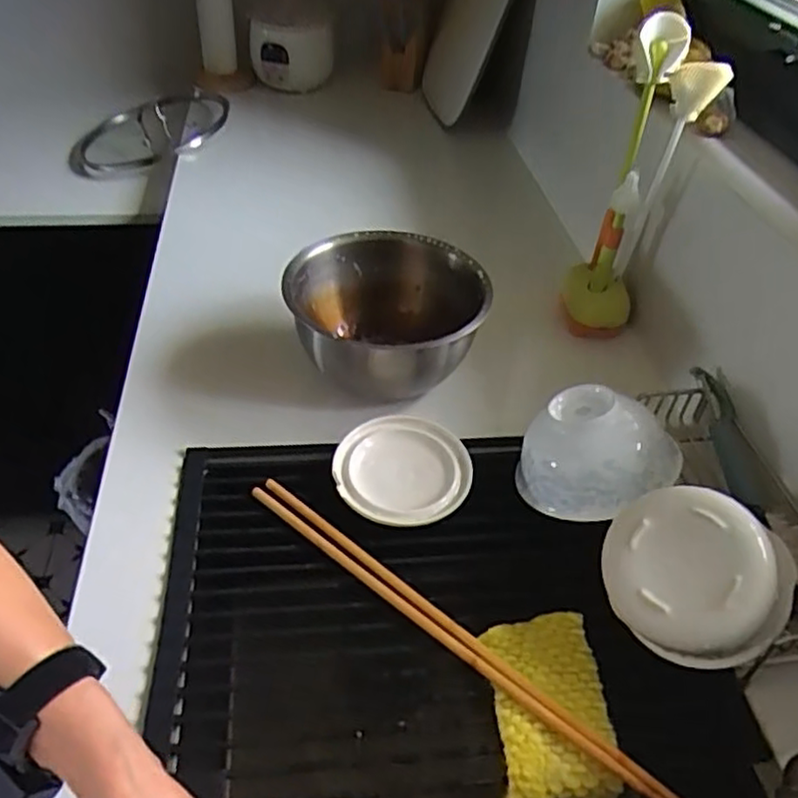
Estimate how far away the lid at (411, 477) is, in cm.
64.3
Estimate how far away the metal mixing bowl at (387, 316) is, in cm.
75.9
